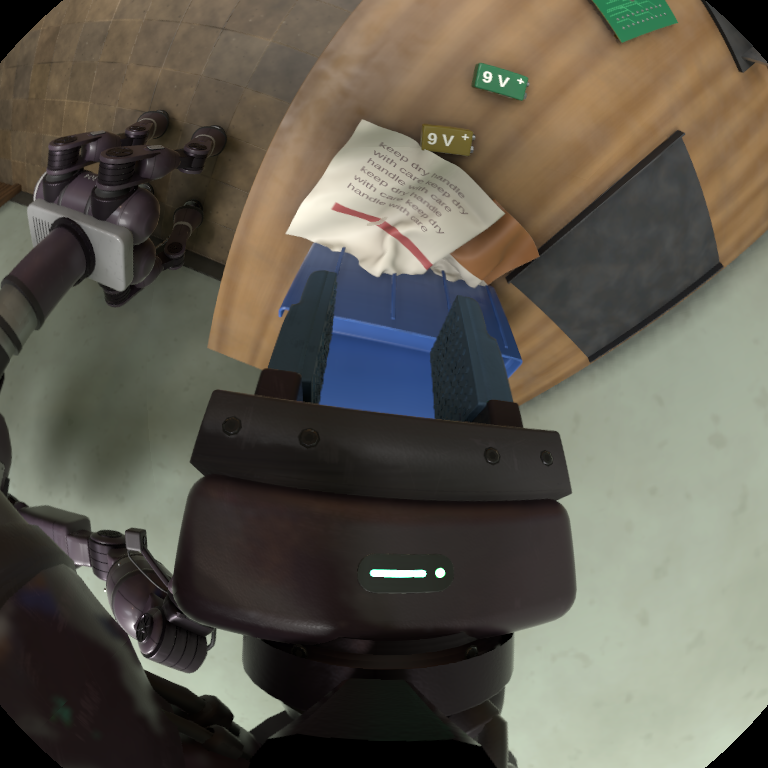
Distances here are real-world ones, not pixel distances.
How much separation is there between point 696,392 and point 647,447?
117 mm

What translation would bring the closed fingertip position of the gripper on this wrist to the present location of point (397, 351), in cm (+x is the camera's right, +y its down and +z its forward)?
(1.7, -1.8, 30.9)

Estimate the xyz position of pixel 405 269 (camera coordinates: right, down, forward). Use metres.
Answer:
(0.023, -0.123, 0.308)

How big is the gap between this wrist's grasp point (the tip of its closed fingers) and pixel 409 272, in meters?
0.204

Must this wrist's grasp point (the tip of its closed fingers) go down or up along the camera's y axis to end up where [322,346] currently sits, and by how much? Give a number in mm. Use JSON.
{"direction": "down", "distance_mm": 18}

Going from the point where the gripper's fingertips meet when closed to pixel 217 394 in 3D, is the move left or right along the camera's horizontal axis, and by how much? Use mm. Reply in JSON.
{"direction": "left", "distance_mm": 41}

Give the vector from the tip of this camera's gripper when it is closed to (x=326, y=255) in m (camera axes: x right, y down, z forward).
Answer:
(-0.063, -0.106, 0.167)

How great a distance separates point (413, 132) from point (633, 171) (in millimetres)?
242

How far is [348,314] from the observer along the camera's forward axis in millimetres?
249

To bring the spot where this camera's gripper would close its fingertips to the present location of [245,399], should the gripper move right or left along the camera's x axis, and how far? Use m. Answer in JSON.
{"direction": "left", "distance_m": 0.034}

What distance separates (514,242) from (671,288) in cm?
29.8

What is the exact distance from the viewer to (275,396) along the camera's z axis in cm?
7.3

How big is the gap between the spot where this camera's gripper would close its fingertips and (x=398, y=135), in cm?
20.8

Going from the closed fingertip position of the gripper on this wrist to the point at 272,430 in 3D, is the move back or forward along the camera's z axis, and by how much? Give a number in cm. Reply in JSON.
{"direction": "back", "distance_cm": 6.6}

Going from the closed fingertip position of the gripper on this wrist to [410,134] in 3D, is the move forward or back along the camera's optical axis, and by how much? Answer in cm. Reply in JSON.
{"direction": "forward", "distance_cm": 8.3}

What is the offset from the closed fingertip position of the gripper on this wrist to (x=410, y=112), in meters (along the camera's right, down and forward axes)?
(0.021, -0.214, 0.064)

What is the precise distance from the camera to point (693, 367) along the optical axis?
286mm

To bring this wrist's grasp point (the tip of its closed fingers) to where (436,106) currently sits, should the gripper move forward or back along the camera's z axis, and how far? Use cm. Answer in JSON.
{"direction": "forward", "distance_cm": 5.7}

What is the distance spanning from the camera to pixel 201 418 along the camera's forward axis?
0.850 meters

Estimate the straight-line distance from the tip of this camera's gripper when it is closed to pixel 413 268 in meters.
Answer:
0.205
